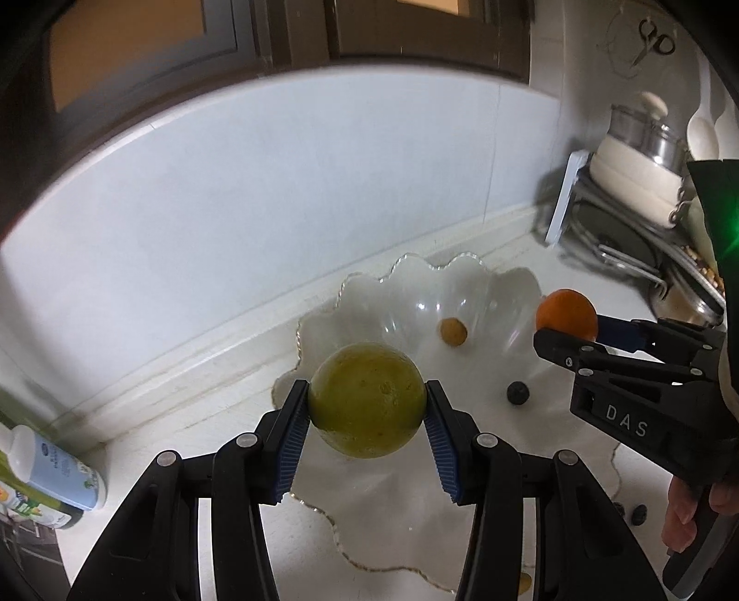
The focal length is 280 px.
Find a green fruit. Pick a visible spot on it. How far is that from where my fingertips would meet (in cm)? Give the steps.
Where the fingertips would meet: at (365, 388), depth ~ 13.1 cm
Green fruit: at (368, 393), depth ~ 9.2 cm
Ahead = object depth - fingertip depth = 9.2 - 13.1 = -3.9 cm
Right of the fingertips ~ 0.1 cm
Down from the fingertips ~ -0.9 cm
Straight-line distance = sqrt(ahead**2 + right**2 + down**2) = sqrt((-3.9)**2 + 0.1**2 + (-0.9)**2) = 4.0 cm
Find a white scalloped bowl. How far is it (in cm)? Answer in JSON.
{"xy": [391, 514], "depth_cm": 16.4}
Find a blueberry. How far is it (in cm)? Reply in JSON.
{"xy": [517, 393], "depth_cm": 22.2}
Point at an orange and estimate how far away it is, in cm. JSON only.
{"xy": [568, 311], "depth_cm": 14.0}
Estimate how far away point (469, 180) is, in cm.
29.6
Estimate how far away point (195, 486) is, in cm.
5.9
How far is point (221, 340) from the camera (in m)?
0.248
